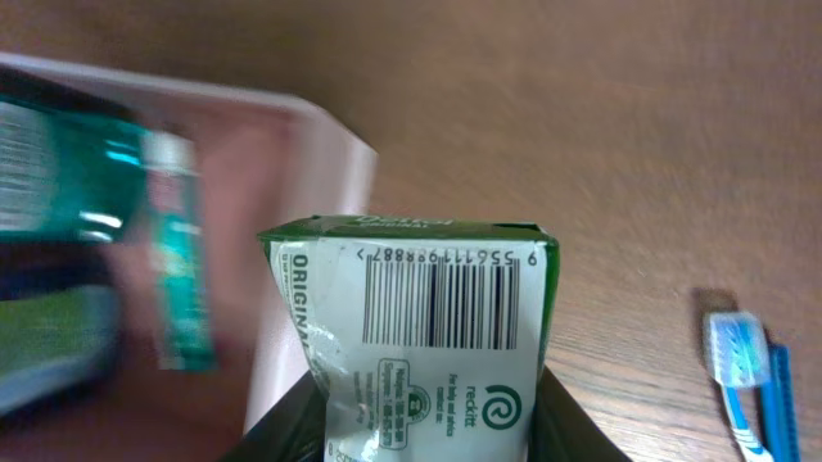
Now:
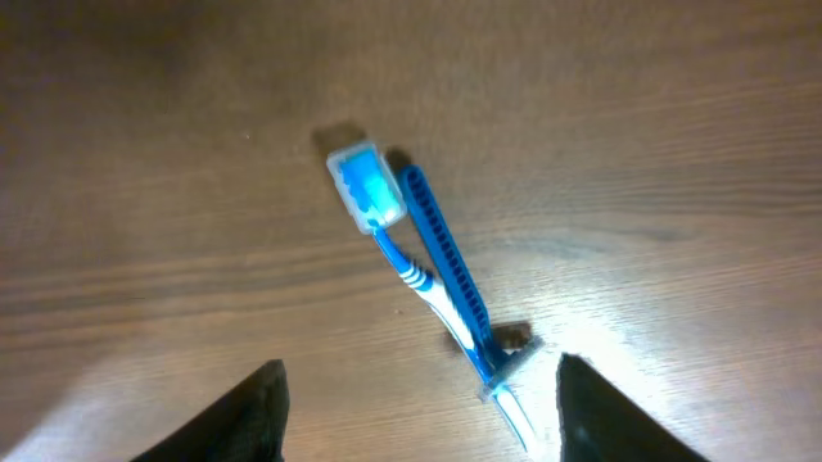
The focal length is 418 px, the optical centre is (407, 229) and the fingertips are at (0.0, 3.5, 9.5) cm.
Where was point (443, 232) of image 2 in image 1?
[793, 411]
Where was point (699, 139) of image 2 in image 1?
out of view
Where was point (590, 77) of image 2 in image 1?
out of view
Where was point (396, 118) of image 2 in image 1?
[771, 301]
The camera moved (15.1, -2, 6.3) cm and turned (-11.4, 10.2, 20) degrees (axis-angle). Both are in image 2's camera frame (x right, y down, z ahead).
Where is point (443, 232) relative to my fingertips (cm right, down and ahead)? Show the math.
In image 1: (793, 411)
Lens distortion: small
With the camera's turn undone = (793, 411) rotated by (11.4, -10.2, -20) degrees = (683, 198)
Disparity in x = 683 − 443 = 240 px
Pixels from centre = 683 − 407 = 276 px
Depth = (focal length × move right − pixels from centre × move ahead) / disparity = (418 × 15.1 − 276 × 6.3) / 240 = (6311.8 − 1738.8) / 240 = 4573 / 240 = 19.1 cm
Right of the camera = (x − centre x) × depth / focal length = (443 − 407) × 19.1 / 418 = 1.6 cm
Down from the camera = (y − centre y) × depth / focal length = (232 − 229) × 19.1 / 418 = 0.1 cm
From the fingertips = (right, down, depth) − fingertips = (1.6, 0.1, 19.1) − (0.0, 3.5, 9.5) = (1.6, -3.4, 9.6) cm
Would closing now pinch that exact spot? no
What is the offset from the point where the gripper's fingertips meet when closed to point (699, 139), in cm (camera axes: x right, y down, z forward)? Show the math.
In image 1: out of view, so can't triangulate
Depth by eye ≈ 19.7 cm
Right of the camera ≈ 13.9 cm
Down from the camera ≈ -4.3 cm
From the fingertips = (right, down, depth) − fingertips = (13.9, -4.3, 19.7) − (0.0, 3.5, 9.5) = (13.9, -7.8, 10.2) cm
Would closing now pinch that exact spot? no
